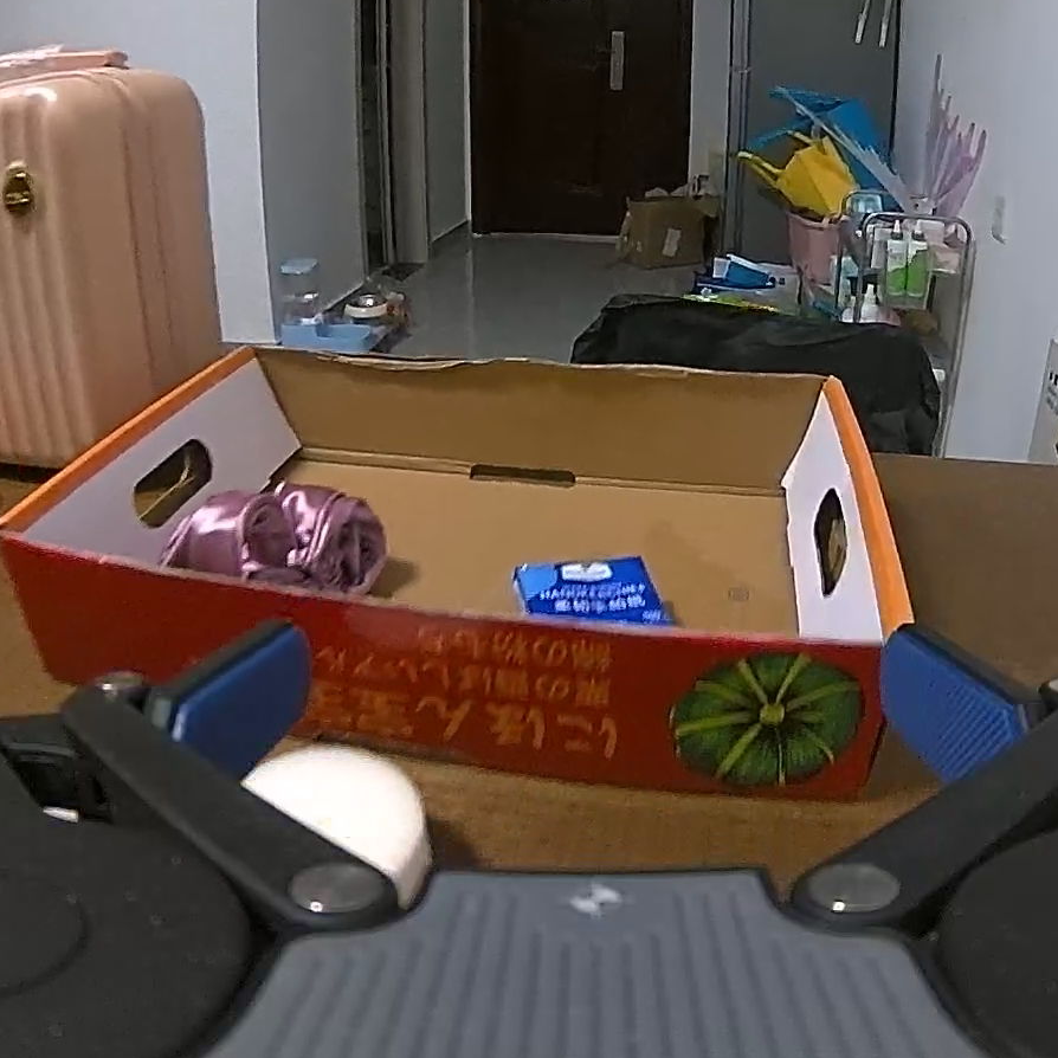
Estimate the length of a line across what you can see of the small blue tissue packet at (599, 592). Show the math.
Physical span ≈ 5.6 cm
Opposite edges: (515, 592), (658, 592)
Span in pixels = 658 - 515 = 143 px
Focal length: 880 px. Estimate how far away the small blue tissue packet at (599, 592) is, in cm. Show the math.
Distance = focal length · physical span / span in pixels = 880 · 5.6 / 143 = 34.5 cm
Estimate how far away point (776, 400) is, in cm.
45.2
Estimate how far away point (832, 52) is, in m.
2.643
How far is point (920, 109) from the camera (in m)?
2.330
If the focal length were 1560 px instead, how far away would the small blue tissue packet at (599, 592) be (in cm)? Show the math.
Distance = focal length · physical span / span in pixels = 1560 · 5.6 / 143 = 61.1 cm
